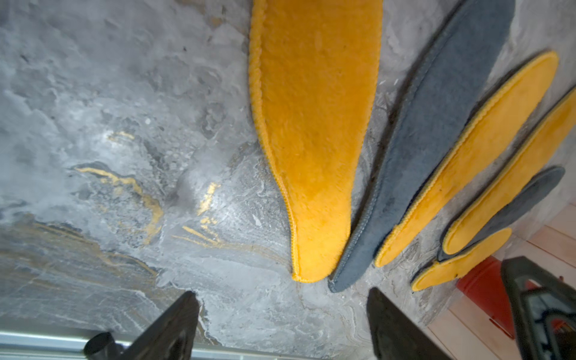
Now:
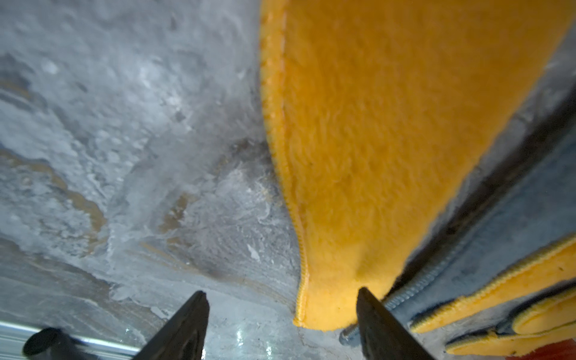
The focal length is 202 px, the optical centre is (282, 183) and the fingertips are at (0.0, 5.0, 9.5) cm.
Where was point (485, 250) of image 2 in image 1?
[392, 185]
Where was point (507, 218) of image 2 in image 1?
[394, 161]
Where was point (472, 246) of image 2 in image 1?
[384, 183]
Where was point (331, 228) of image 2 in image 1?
[301, 185]
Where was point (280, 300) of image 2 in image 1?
[279, 261]
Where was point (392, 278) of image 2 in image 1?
[346, 216]
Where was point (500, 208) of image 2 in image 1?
[388, 156]
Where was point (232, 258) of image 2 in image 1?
[243, 228]
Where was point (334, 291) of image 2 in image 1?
[314, 237]
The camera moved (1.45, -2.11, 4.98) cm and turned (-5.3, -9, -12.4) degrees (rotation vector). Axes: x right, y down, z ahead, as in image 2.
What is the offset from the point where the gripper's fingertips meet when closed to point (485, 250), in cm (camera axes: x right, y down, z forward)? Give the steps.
In image 1: (392, 185)
Lens distortion: small
Without the rotation = (392, 185) rotated by (5.3, 9, 12.4) degrees = (435, 195)
Shift in y = 195 − 250 = -55 px
Pixels from centre = 195 − 183 = 12 px
Depth = (focal length × move down − pixels from centre × move ahead) / shift = (202 × (-2.11) − 12 × 4.98) / (-55) = (-426.22 − 59.76) / (-55) = -485.98 / (-55) = 8.8 cm
Right of the camera ≈ 8.9 cm
Down from the camera ≈ 2.7 cm
Offset = (right, down, depth) − fingertips = (8.9, 2.7, 8.8) − (0.0, 5.0, 9.5) = (8.9, -2.3, -0.7) cm
Would closing now pinch that exact spot? no
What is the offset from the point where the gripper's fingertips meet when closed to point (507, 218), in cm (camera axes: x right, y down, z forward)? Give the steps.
In image 1: (394, 161)
Lens distortion: small
Without the rotation = (394, 161) rotated by (5.3, 9, 12.4) degrees = (446, 170)
Shift in x = 446 − 507 = -61 px
Pixels from centre = 446 − 282 = 164 px
Depth = (focal length × move right − pixels from centre × move ahead) / shift = (202 × 1.45 − 164 × 4.98) / (-61) = (292.9 − 816.72) / (-61) = -523.82 / (-61) = 8.6 cm
Right of the camera = (x − centre x) × depth / focal length = (507 − 282) × 8.6 / 202 = 9.6 cm
Down from the camera = (y − centre y) × depth / focal length = (218 − 183) × 8.6 / 202 = 1.5 cm
Offset = (right, down, depth) − fingertips = (9.6, 1.5, 8.6) − (0.0, 5.0, 9.5) = (9.6, -3.5, -0.9) cm
Would closing now pinch that exact spot? no
